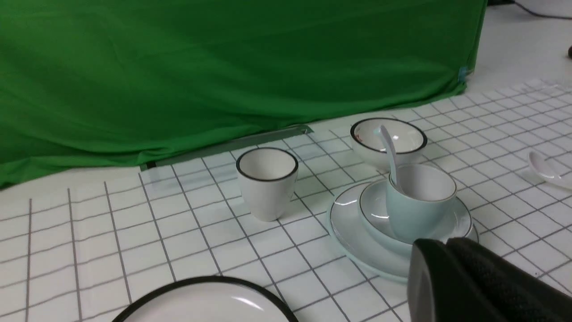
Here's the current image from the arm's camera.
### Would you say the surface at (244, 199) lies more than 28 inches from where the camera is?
no

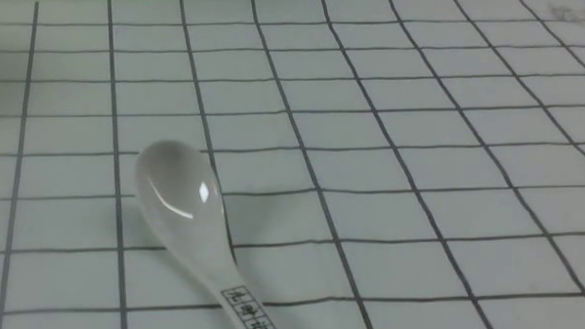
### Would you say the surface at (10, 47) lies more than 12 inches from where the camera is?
yes

